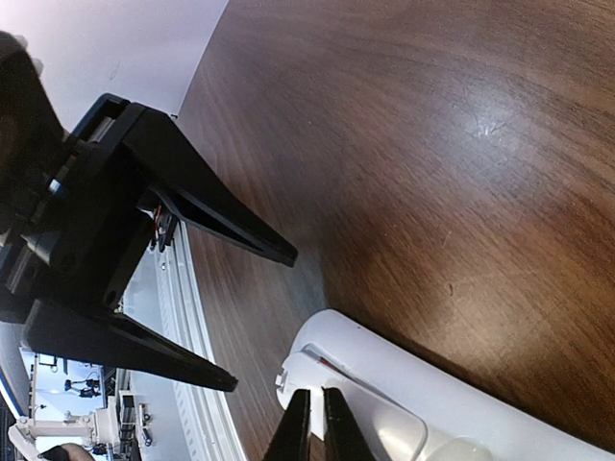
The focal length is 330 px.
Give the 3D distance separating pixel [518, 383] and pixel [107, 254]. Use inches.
6.4
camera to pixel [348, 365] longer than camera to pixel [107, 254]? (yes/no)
No.
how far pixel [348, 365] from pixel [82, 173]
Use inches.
4.5
